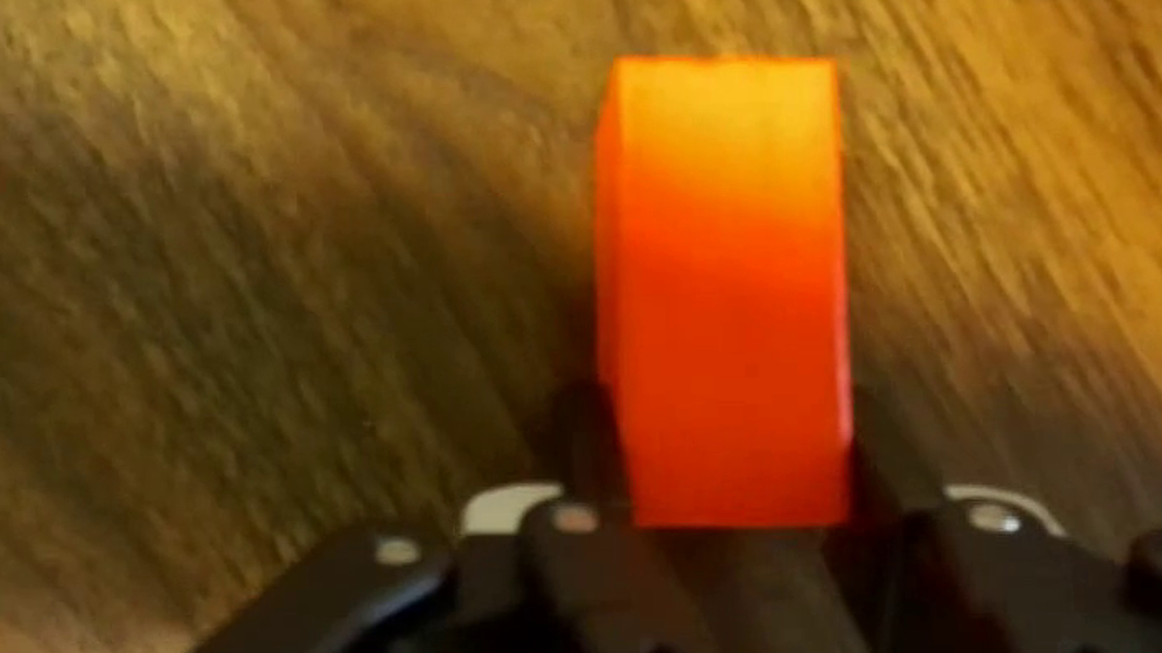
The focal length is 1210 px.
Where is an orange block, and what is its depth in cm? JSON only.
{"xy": [719, 129], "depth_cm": 15.7}
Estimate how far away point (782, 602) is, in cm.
17.8
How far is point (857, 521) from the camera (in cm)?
14.9
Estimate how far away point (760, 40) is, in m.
0.192
